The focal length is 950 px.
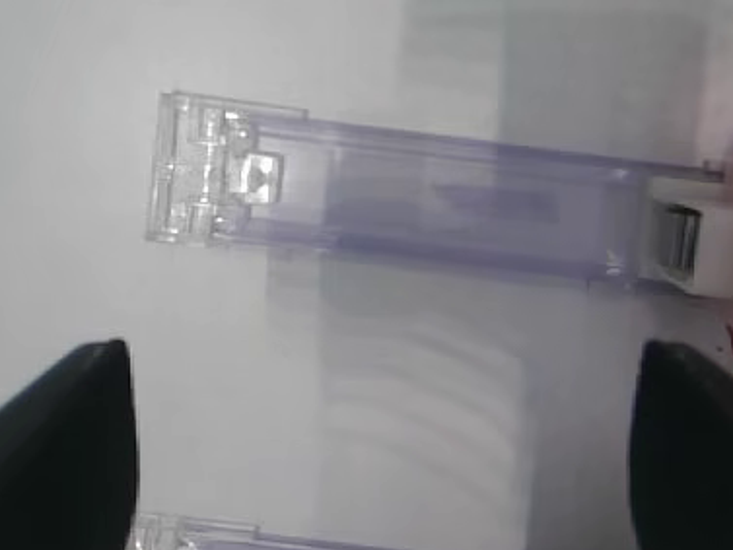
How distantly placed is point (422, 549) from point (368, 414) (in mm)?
40

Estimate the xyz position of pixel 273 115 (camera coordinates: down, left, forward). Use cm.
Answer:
(-4.1, 2.4, 24.4)

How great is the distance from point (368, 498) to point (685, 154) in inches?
4.88

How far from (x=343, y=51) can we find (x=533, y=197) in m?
0.063

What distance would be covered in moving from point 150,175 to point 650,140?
0.130m

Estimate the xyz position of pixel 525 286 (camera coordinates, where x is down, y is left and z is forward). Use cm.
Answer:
(0.3, -4.2, 25.3)

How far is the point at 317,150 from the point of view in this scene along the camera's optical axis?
0.246m

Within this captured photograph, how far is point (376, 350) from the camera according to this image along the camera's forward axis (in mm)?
258

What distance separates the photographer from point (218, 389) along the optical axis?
26.1 cm

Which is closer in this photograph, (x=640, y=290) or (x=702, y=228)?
(x=702, y=228)

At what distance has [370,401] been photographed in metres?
0.261

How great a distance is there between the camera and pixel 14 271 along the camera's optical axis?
0.835 ft

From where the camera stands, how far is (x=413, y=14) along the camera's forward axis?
0.238 metres

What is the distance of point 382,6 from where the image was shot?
0.238 metres

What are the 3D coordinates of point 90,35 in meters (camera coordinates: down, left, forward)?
(-0.061, 0.071, 0.241)

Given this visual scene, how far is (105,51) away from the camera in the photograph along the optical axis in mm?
242

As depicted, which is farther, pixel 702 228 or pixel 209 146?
pixel 209 146

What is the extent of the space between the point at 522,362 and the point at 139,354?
0.334 feet

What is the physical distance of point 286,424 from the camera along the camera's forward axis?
262mm

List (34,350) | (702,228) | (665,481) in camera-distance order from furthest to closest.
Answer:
(34,350), (702,228), (665,481)

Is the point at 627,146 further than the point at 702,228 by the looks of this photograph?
Yes

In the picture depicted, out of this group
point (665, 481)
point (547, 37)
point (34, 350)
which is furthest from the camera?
point (34, 350)

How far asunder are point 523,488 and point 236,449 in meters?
0.078
